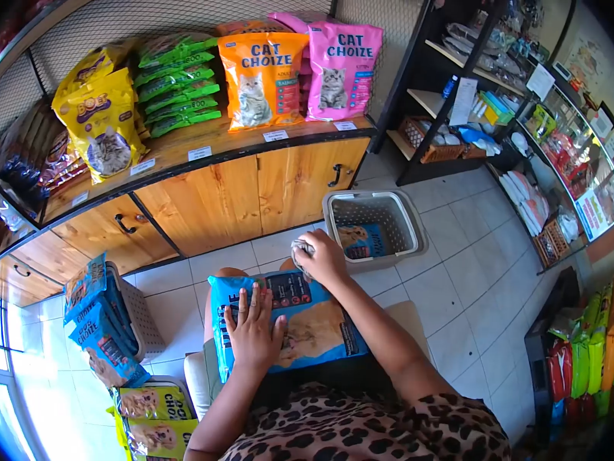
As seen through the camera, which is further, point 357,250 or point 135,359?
point 357,250

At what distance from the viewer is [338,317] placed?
0.429 m

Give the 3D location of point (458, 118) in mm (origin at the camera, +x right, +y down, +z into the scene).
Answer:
(667, -491, 789)

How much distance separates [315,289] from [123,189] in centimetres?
52.9

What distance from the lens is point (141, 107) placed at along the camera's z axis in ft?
1.455

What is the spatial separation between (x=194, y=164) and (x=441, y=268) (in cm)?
118.9

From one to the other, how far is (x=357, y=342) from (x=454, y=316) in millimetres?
874

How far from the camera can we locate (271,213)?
2.927 feet

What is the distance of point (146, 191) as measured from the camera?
1.754ft

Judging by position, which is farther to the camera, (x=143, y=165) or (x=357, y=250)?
(x=357, y=250)

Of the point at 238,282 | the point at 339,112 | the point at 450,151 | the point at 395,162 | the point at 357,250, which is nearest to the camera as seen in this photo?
the point at 238,282

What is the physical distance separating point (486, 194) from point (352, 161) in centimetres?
128.3

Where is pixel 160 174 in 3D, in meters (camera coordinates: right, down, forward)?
(-0.352, -0.135, 0.479)

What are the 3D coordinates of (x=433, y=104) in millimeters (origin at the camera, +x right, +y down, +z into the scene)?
(654, -643, 954)

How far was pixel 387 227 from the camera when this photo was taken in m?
1.088

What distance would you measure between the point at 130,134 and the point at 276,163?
1.369 feet

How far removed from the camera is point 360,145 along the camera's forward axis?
70.6 cm

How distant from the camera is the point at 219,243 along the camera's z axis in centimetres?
95.7

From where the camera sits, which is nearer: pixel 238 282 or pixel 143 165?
pixel 238 282

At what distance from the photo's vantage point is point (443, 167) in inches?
50.09

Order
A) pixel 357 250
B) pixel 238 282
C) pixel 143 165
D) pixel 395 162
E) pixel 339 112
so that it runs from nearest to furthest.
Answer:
1. pixel 238 282
2. pixel 143 165
3. pixel 339 112
4. pixel 357 250
5. pixel 395 162

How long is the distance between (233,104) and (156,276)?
831 mm

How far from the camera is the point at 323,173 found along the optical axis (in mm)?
784
